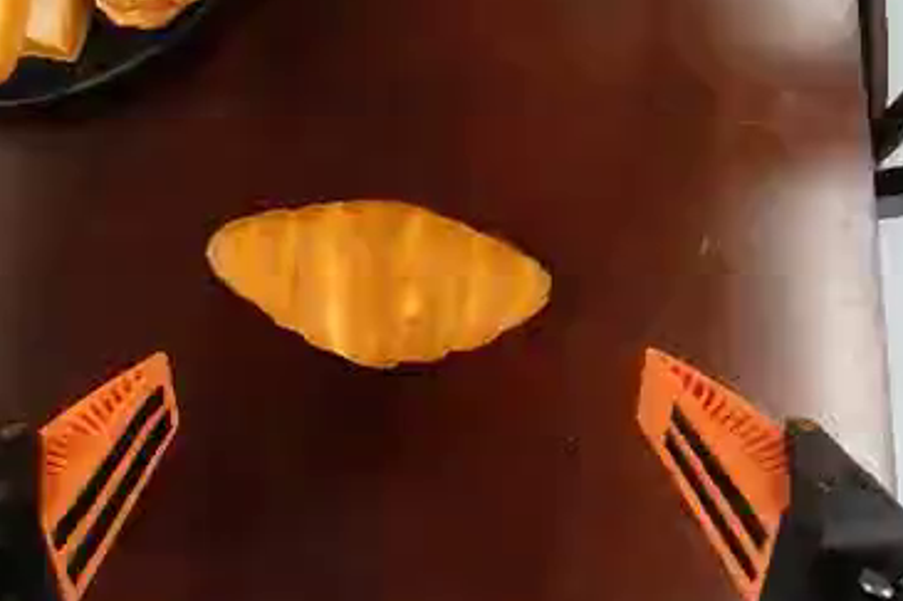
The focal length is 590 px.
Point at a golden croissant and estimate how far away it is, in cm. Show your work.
Position in the image: (379, 283)
Edges: (234, 223), (502, 330)
Span in pixels = √((502 - 234)² + (330 - 223)²) = 289 px
True span ≈ 11.9 cm
Depth = focal length · true span / span in pixels = 590 · 11.9 / 289 = 24.3 cm
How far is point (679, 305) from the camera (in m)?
0.269
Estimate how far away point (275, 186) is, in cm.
27.7
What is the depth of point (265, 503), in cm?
25.8
